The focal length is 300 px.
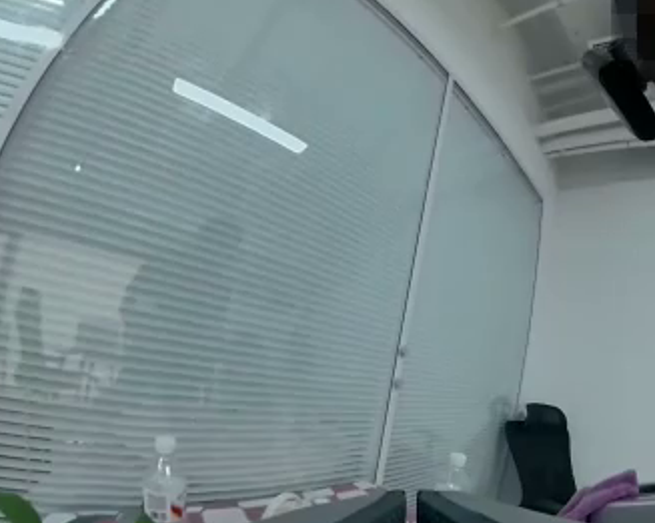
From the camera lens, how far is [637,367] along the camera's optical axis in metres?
1.00

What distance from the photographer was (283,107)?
2.716 feet

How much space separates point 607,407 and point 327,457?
1566 mm

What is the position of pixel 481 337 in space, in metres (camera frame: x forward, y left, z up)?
(1.216, -0.695, -0.329)

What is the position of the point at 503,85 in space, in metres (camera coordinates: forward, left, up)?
(1.563, -0.959, 1.118)

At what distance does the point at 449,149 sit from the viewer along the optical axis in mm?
1214

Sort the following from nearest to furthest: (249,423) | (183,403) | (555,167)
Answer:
(183,403), (249,423), (555,167)

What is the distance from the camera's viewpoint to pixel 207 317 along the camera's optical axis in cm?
67.1

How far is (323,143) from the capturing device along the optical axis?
88.2 cm

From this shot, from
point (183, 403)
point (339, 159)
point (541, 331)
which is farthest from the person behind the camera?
point (541, 331)

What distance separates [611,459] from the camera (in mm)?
905

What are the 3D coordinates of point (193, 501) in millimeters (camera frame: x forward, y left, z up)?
(557, 347, -519)

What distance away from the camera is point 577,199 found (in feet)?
5.46

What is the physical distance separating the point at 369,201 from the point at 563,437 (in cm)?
170.5

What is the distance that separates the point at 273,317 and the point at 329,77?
0.73m

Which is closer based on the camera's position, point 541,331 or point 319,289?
point 319,289

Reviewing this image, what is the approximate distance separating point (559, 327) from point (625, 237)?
739 mm

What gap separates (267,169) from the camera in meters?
0.79

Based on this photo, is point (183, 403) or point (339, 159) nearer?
point (183, 403)

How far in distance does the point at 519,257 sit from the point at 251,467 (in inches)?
64.58

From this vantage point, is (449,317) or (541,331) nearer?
(449,317)

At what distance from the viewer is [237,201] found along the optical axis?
0.74 meters

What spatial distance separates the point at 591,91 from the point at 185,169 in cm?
253.2
